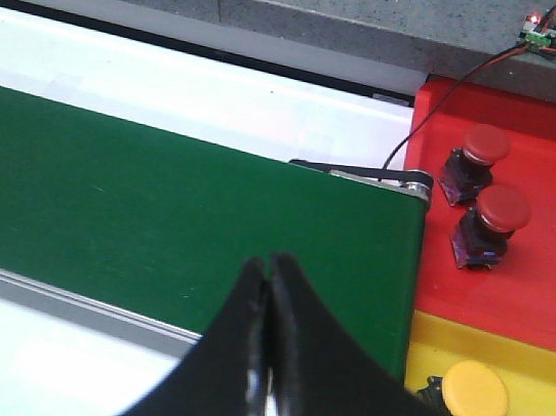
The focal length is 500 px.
Between the yellow tray @ 549,384 and the yellow button @ 474,390, which sits farther from the robot's fingertips?
the yellow tray
Picture-wise, does getting the yellow tray @ 549,384 to the red tray @ 538,298 require moving it down or up?
up
Would the gripper fingertips overshoot the red button @ 504,208 given a forward move of 0.16 m? Return a boolean.
false
From the camera's view, does the gripper sit left or right of the red tray @ 538,298?
left
Hey, the place where the red button @ 504,208 is: how would the red tray @ 538,298 have to move to get there, in the camera's left/right, up/down and forward/back? (Unit: meters)
left: 0.045 m, up: 0.076 m, back: 0.038 m
